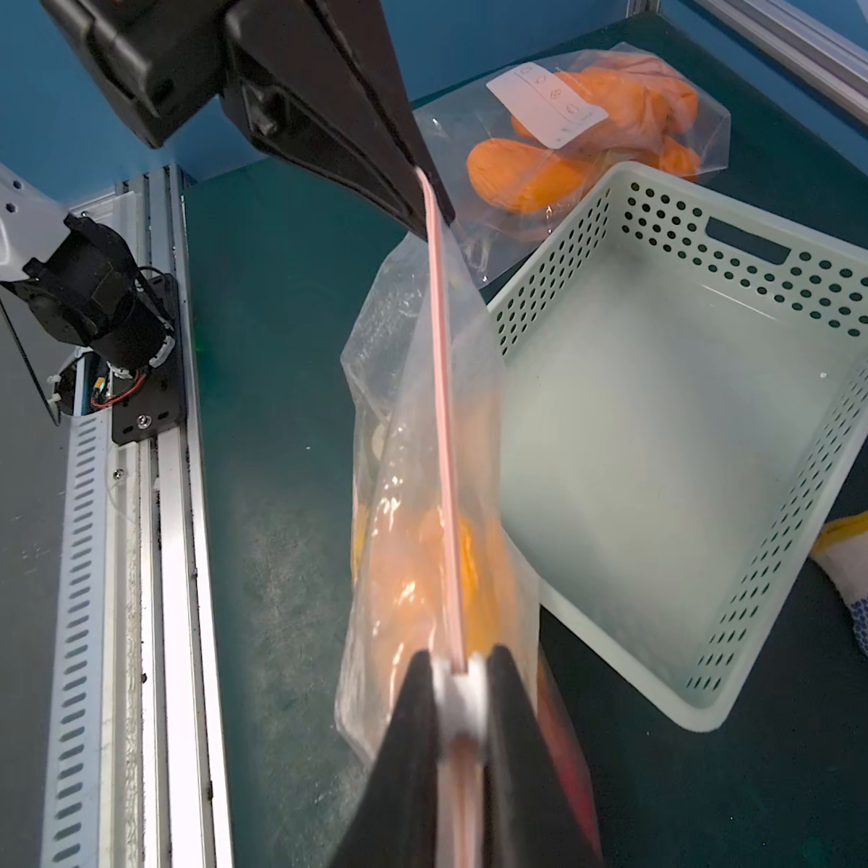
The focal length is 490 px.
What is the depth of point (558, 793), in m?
0.064
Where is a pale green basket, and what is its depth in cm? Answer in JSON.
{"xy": [707, 335], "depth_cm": 44.2}
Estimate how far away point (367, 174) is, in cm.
15.7
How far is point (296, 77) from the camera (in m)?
0.131
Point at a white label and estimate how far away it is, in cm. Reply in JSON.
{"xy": [539, 98], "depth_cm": 48.5}
